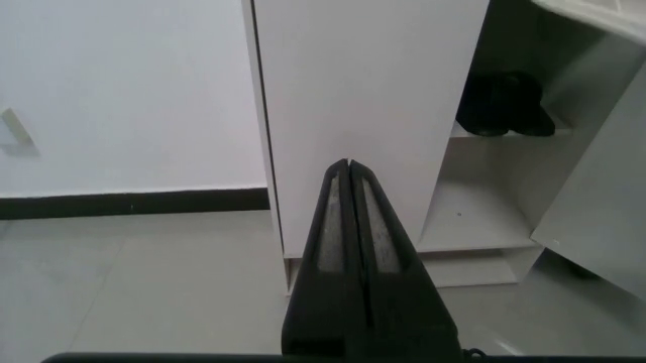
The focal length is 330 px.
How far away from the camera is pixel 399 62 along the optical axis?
0.358m

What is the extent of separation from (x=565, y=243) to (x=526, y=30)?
380mm

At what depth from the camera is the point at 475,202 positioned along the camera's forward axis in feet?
2.183

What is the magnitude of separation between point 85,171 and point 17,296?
0.277 metres

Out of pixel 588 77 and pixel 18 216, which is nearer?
pixel 588 77

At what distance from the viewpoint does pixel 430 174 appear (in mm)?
471

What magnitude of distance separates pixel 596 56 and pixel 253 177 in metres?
0.642

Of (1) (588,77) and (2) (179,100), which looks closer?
(1) (588,77)

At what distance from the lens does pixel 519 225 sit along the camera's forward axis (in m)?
0.624

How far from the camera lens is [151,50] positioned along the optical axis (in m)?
0.576

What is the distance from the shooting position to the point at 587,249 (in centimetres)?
52.8

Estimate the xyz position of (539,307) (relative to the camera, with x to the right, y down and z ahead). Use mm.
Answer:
(431, 240, 652)

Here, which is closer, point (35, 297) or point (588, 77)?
point (588, 77)

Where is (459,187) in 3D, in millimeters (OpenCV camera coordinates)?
(289, 3, 696)

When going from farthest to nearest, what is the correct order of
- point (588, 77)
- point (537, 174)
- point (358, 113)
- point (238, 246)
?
point (238, 246)
point (537, 174)
point (588, 77)
point (358, 113)

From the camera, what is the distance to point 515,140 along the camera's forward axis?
653 millimetres

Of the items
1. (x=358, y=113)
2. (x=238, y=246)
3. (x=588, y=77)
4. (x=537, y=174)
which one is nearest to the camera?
(x=358, y=113)

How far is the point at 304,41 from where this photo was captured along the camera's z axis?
333 mm

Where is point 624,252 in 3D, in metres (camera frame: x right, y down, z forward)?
(0.452, 0.100, 0.493)

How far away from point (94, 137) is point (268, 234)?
0.413 metres

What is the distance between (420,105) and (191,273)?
1.867 feet

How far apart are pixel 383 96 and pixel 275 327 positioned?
1.531ft

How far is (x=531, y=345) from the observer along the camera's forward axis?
600 mm
